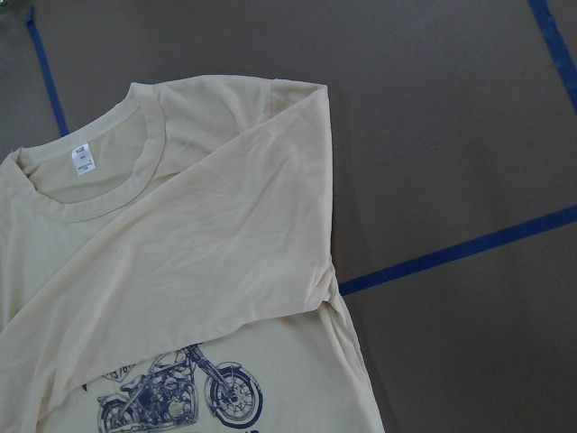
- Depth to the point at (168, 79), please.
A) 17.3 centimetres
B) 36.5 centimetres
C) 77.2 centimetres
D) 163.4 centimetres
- B
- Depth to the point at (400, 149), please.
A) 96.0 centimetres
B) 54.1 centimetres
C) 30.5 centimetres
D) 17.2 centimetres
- C
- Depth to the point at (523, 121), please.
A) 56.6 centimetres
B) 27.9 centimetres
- B
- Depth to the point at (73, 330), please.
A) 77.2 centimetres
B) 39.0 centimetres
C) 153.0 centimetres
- B
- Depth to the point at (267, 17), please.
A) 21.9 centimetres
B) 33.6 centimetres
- B
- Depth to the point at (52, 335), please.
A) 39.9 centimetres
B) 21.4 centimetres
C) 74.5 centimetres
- A
